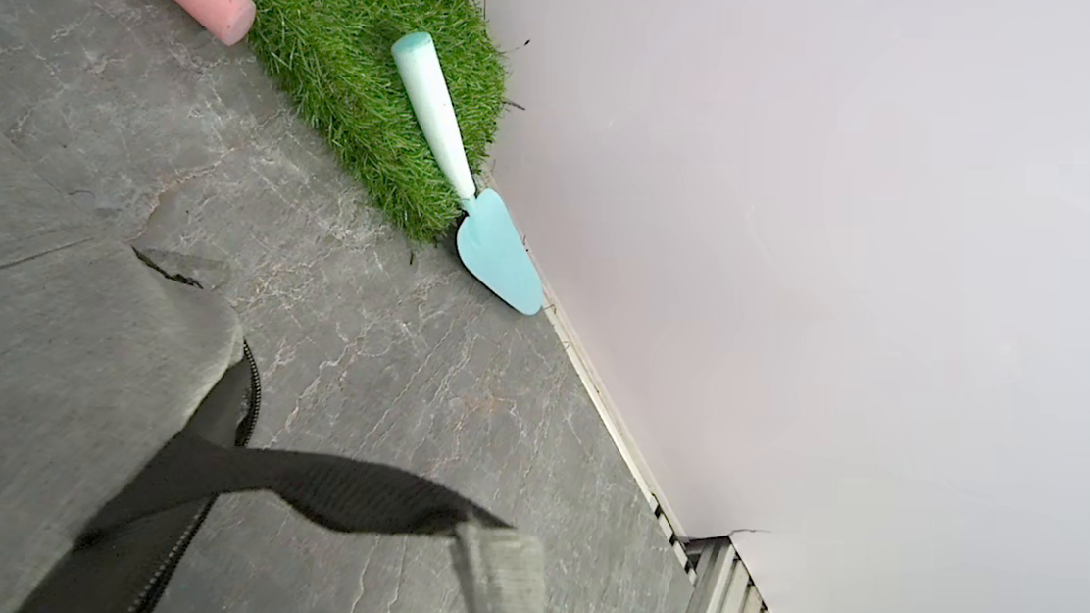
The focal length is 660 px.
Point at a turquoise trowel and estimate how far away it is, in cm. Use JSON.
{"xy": [489, 243], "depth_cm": 47.1}
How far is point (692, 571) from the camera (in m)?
0.60
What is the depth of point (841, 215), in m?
0.46
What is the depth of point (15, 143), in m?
0.28
